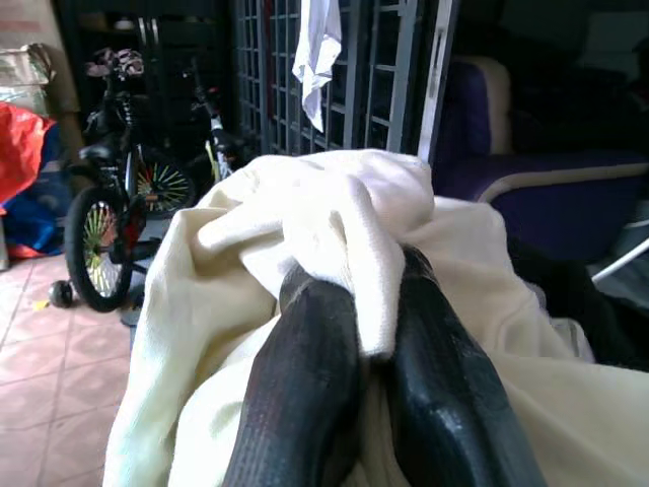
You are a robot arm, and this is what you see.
<question>Quick one: how much further out is point x=367, y=170 than point x=565, y=463 in millimeters?</question>
<answer>About 54 millimetres</answer>
<question>Between point x=367, y=170 and point x=375, y=187, what's the distance in millimeters?</question>
<answer>About 12 millimetres</answer>
<question>Where along the depth axis is the cream cloth seen at x=305, y=217, counting from the camera in millimeters?</question>
<answer>About 81 millimetres</answer>
